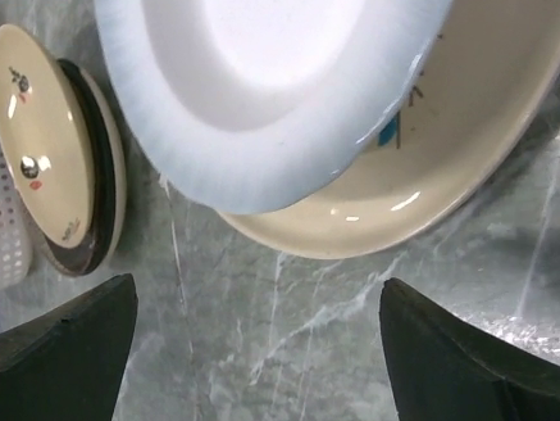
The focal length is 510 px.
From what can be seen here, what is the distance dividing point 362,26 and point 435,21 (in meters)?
0.024

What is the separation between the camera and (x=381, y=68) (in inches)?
5.11

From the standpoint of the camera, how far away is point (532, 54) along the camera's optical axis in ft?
0.455

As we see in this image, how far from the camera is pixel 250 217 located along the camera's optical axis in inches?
9.04

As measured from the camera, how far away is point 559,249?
14.7cm

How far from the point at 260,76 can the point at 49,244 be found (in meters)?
0.268

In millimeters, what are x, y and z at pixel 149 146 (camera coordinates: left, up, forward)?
(57, 27, 218)

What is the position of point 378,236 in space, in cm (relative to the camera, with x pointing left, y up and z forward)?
(-3.5, -0.9, 17.7)

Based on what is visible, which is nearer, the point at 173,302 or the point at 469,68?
the point at 469,68

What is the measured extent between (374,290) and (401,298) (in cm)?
7.7

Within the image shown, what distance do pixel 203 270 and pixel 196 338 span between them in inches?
1.86

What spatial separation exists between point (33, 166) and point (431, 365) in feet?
1.220

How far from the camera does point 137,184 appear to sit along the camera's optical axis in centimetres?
32.9

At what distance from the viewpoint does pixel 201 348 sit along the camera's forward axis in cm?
30.2

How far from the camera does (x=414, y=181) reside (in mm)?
170

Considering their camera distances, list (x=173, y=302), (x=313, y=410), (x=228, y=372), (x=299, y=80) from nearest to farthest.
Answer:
(x=299, y=80) < (x=313, y=410) < (x=228, y=372) < (x=173, y=302)

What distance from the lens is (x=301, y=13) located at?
18.2 cm

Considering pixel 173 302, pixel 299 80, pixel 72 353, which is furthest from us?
pixel 173 302

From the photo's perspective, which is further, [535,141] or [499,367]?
[535,141]

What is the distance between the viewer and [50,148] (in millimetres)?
367

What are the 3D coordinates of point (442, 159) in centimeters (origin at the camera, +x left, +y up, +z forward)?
(-5.2, 1.6, 16.1)

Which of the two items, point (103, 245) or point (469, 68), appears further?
point (103, 245)

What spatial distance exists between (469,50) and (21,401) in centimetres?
14.4
